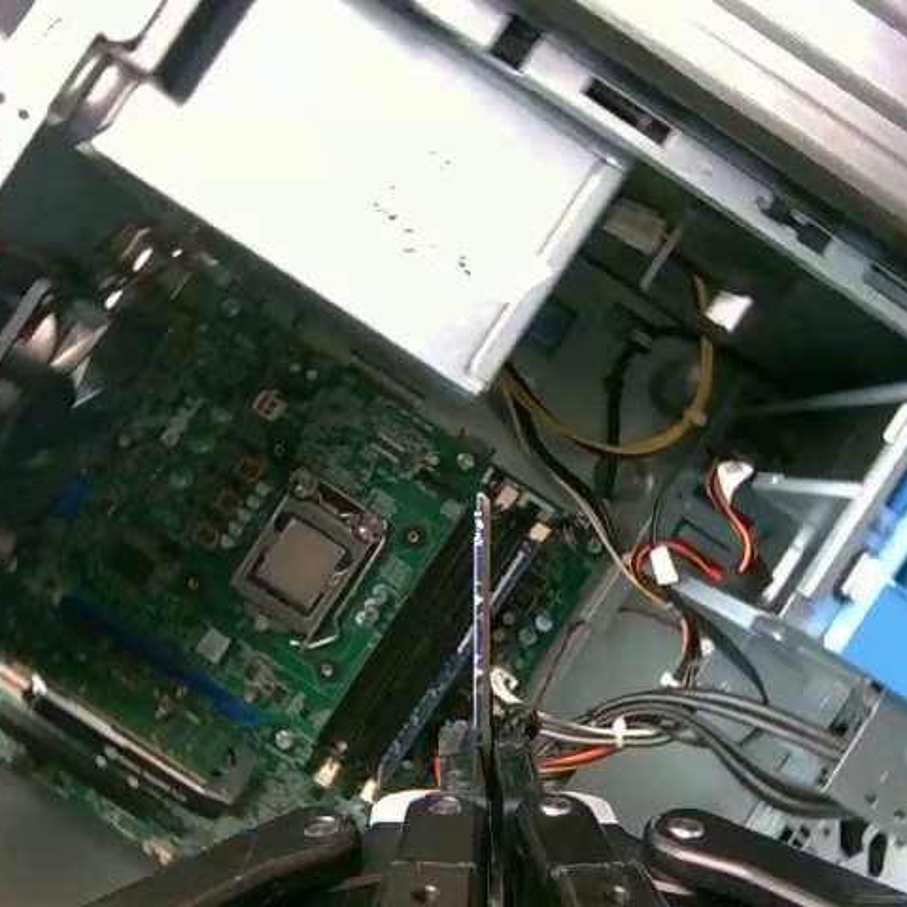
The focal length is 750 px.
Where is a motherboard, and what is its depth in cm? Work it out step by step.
Position in the image: (223, 643)
Edge pixels: (93, 811), (404, 397)
Size in the image = sqrt((404 - 93)**2 + (811 - 397)**2) = 518 px
True size ~ 24.5 cm
Depth = focal length * true size / size in the image = 750 * 24.5 / 518 = 35.5 cm
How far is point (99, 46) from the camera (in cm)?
19.9
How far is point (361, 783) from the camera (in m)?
0.338
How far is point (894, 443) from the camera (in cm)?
20.9
